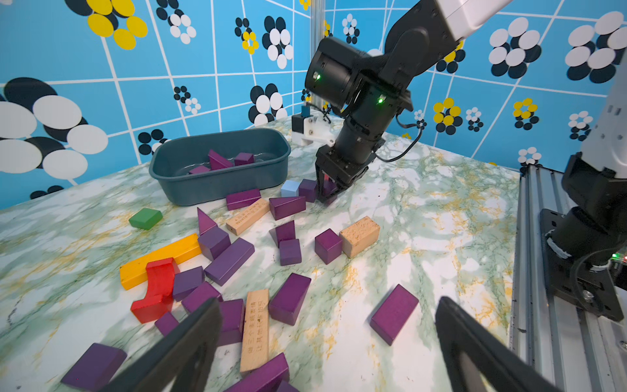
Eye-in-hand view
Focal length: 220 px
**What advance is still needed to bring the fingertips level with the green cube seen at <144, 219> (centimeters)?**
22.4 centimeters

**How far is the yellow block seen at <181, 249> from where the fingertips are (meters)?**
0.292 meters

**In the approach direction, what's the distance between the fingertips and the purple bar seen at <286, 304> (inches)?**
4.0 inches

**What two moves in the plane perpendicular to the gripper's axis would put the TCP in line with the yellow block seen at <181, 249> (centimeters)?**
19.9 centimeters left; 12.7 centimeters down

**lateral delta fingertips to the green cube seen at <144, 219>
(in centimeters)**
28.4 centimeters left

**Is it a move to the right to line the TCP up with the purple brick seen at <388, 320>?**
Yes

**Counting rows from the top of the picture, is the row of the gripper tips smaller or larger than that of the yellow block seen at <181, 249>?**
Larger

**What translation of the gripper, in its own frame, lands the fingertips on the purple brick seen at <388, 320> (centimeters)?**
7.2 centimeters right; 14.9 centimeters down; 9.1 centimeters forward

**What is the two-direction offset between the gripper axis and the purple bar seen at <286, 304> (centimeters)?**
4.2 centimeters left; 13.6 centimeters down

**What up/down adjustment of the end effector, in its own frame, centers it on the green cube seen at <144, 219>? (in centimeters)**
11.6 centimeters down

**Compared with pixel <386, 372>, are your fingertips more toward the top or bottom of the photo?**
Top

